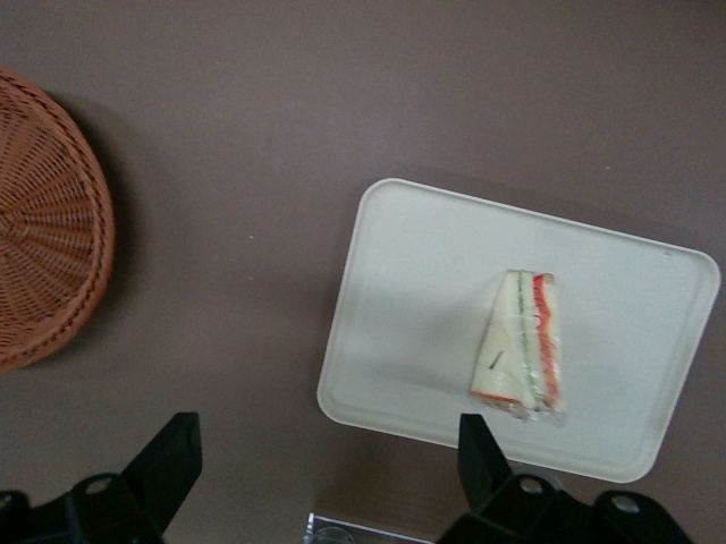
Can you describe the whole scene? A white rectangular tray with a wrapped sandwich on it rests on a plain grey-brown surface. Part of a round woven basket shows at the left edge. Two black gripper fingers reach in from the bottom, with the edge of a clear object between them.
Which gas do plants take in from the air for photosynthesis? Carbon dioxide
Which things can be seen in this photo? Tray, wrapped sandwich, woven basket, black gripper fingers, clear object
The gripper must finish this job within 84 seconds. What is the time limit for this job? 84 seconds
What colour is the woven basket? Reddish-brown
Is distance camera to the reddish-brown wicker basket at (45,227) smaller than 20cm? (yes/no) no
